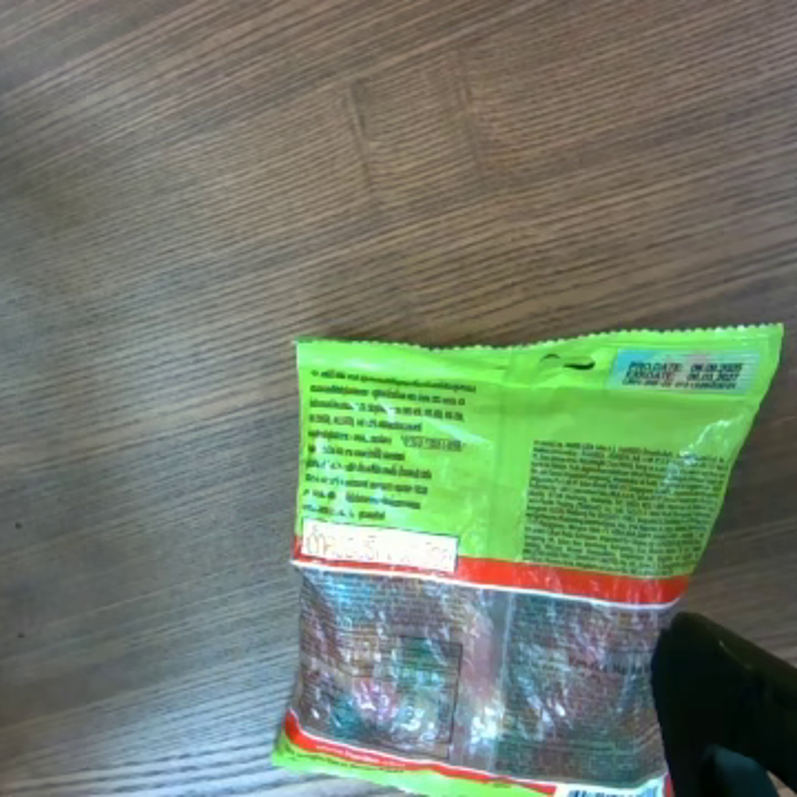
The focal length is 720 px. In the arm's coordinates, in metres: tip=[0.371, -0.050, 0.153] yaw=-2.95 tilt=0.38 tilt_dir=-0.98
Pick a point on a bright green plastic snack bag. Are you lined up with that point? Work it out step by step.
Bright green plastic snack bag: pixel (512, 483)
Going straight down, the gripper lands at: (364, 464)
Error right in the picture ≈ 0.046 m
Error up in the picture ≈ -0.004 m
Picture right, in the arm's axes = (cos(yaw), sin(yaw)) = (cos(-2.95), sin(-2.95)) = (-0.982, -0.190)
Picture up, in the arm's axes = (-sin(yaw), cos(yaw)) = (0.190, -0.982)
Move = error right × picture right + error up × picture up = 0.046 × (-0.982, -0.190) + (-0.004) × (0.190, -0.982) = (-0.046, -0.005) m
New position = tip + move = (0.371, -0.050) + (-0.046, -0.005) = (0.325, -0.055) m
Distance to move = √((-0.046)² + (-0.005)²) = 0.046 m
Lined up (within 0.02 m)? 0.046 ≥ 0.02, so no
